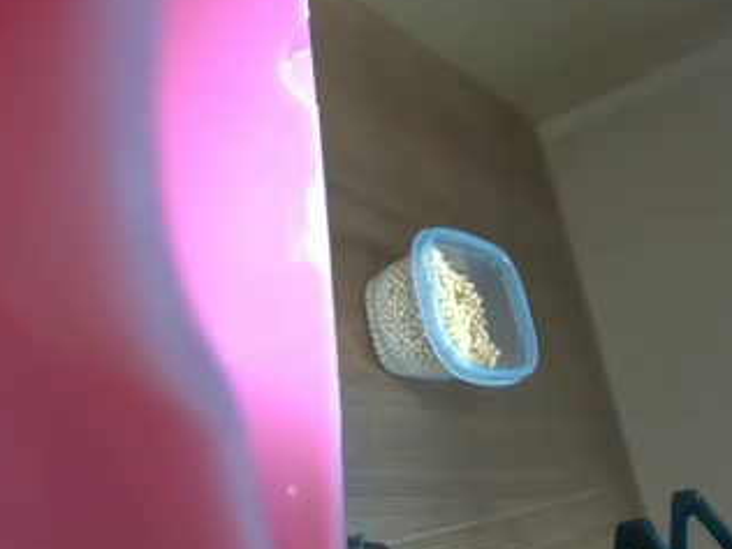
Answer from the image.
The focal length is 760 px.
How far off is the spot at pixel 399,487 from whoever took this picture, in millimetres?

Approx. 541 mm

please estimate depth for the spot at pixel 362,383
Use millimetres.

Approx. 546 mm

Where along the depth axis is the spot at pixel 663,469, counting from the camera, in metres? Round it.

Approx. 0.94 m

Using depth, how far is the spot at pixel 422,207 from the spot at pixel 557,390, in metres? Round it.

Approx. 0.27 m

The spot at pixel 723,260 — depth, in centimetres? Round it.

Approx. 93 cm

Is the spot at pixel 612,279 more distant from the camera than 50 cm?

Yes

